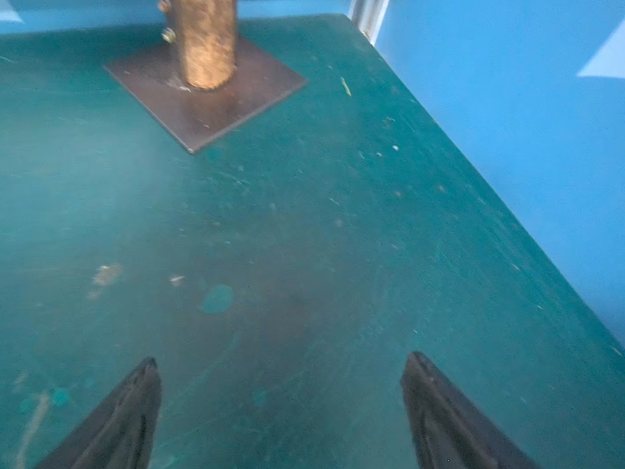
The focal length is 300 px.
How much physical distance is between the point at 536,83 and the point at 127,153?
33.8 centimetres

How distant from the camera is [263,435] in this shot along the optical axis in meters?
0.162

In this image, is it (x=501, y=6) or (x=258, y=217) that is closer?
(x=258, y=217)

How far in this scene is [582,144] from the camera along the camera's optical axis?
0.791ft

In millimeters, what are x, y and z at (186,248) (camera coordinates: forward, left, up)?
(200, 88, -8)

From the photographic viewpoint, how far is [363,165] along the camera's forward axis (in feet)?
0.906

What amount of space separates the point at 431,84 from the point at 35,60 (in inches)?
16.74

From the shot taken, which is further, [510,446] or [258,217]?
[258,217]

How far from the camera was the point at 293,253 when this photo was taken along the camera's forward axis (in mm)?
217

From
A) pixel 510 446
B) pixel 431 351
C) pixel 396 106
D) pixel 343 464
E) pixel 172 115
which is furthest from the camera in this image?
pixel 396 106

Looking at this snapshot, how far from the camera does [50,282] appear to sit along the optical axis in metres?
0.168

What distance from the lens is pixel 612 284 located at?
24.4 cm

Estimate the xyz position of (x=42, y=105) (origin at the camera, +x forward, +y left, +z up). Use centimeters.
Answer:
(23.0, 24.1, 10.7)

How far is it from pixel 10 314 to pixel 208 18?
24.3 centimetres

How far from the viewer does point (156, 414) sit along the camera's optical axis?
9.6cm

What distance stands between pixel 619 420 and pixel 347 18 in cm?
45.9

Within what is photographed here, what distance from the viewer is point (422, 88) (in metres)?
0.367
